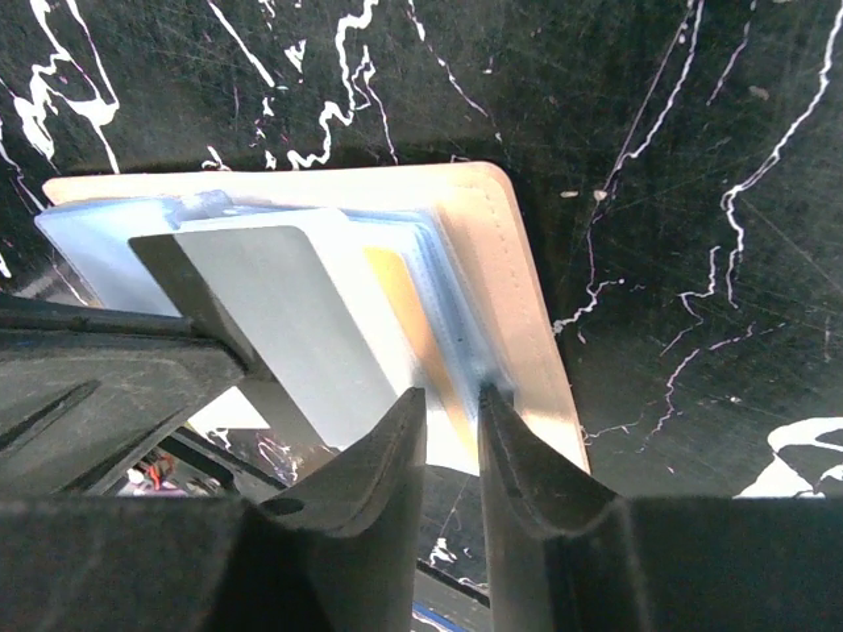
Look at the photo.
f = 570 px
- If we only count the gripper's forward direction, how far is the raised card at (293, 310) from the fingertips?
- 11 mm
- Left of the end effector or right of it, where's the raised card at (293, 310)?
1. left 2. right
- 1.
